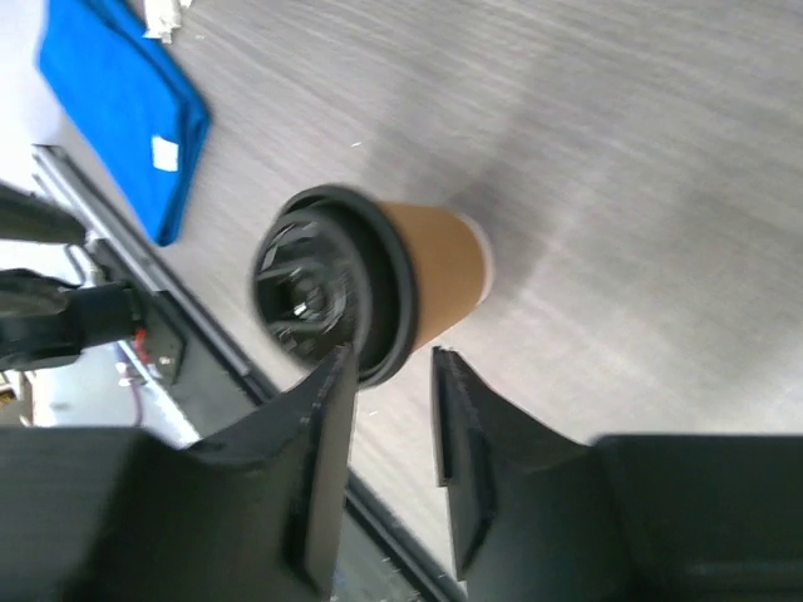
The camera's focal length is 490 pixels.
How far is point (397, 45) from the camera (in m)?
0.28
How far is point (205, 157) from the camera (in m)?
0.42
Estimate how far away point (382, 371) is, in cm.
20.0
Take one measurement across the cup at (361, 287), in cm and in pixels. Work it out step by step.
Actual span ~ 10.5 cm
Endpoints: (255, 264), (470, 312)
Span in the image = sqrt((470 - 255)**2 + (312 - 264)**2) = 220 px
